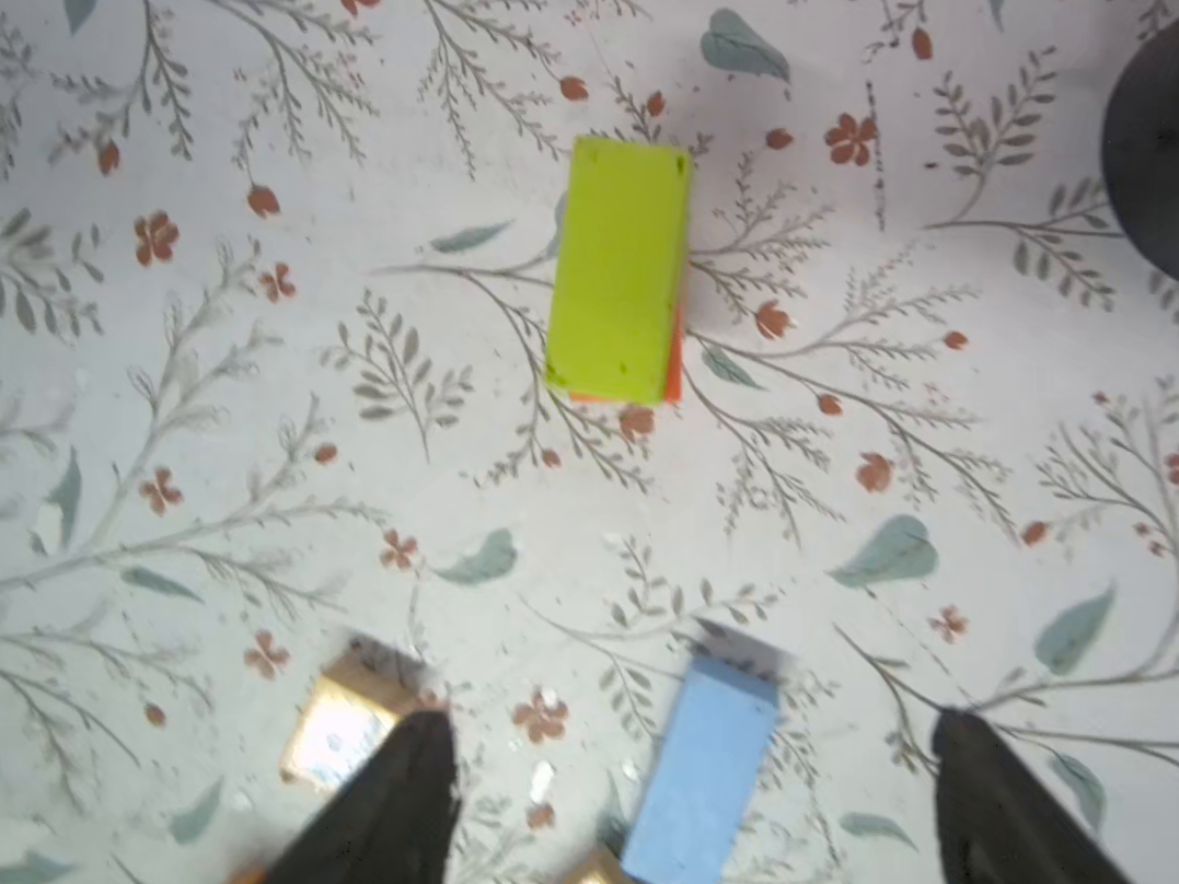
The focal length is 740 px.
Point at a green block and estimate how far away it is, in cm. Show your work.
Location: (626, 202)
Opposite edges: (603, 397), (636, 144)
Apparent size = sqrt((636 - 603)^2 + (397 - 144)^2) = 255 px
Real size ≈ 5.9 cm
Depth = focal length * real size / apparent size = 740 * 5.9 / 255 = 17.1 cm
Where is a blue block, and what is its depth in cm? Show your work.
Location: (720, 727)
Opposite edges: (657, 764), (750, 797)
Apparent size = sqrt((750 - 657)^2 + (797 - 764)^2) = 99 px
Real size ≈ 2.9 cm
Depth = focal length * real size / apparent size = 740 * 2.9 / 99 = 21.7 cm
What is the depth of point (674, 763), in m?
0.22
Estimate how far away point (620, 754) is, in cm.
23.6
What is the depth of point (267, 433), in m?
0.24
